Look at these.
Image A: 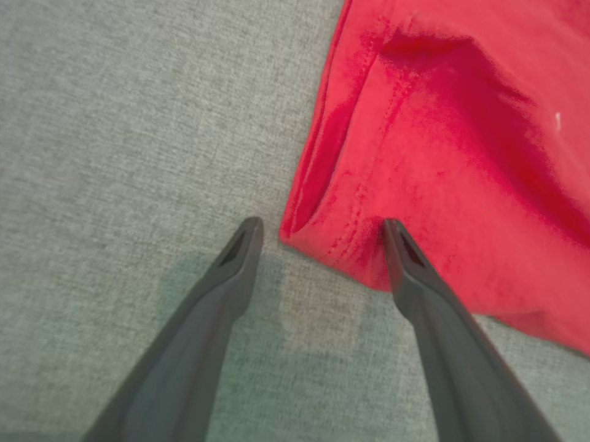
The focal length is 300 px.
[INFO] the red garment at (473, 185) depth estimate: 4.7 in
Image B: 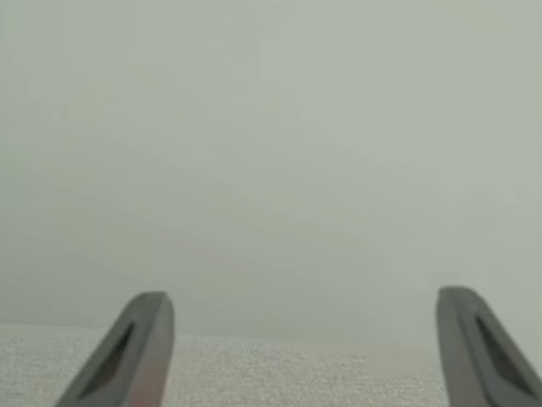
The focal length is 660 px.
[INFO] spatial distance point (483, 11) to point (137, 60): 12.4 in
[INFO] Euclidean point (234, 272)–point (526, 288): 13.7 in
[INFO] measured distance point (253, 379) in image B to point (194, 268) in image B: 12.3 in
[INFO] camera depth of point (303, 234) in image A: 3.9 in
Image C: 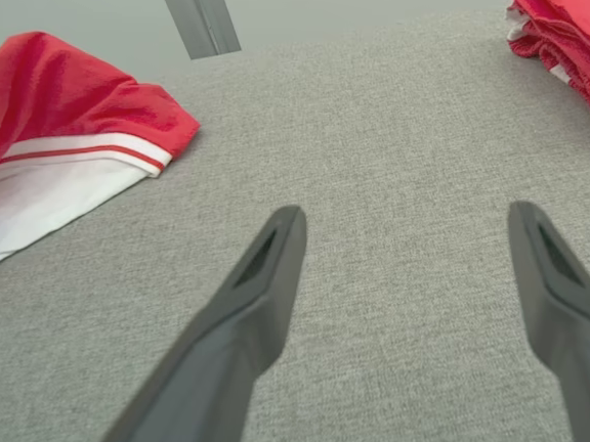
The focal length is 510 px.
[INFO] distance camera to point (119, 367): 8.3 in
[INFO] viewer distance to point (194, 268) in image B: 27.6 in
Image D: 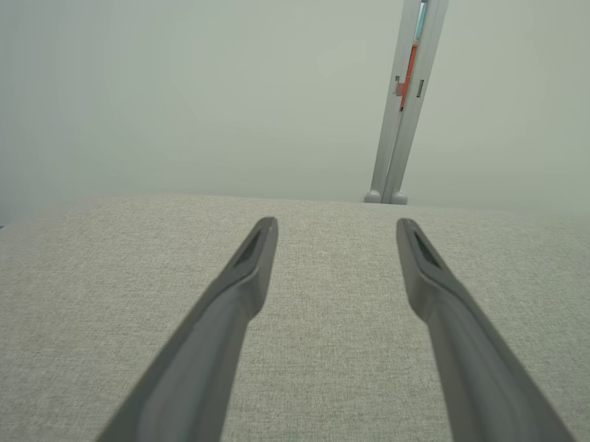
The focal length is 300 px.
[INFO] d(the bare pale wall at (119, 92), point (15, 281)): 18.8 in
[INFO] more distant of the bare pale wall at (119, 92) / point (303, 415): the bare pale wall at (119, 92)
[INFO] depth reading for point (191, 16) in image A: 4.1 in
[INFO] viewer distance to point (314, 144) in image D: 26.1 in
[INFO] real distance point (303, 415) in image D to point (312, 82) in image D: 22.4 in
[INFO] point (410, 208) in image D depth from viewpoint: 16.3 in
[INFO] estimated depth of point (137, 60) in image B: 23.3 in
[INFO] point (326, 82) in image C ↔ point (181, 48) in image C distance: 18.6 in
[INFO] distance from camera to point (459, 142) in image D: 25.1 in
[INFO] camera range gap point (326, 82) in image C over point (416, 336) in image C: 6.0 in
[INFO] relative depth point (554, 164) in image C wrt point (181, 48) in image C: -20.4 in
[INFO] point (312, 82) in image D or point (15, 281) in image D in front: point (15, 281) in image D
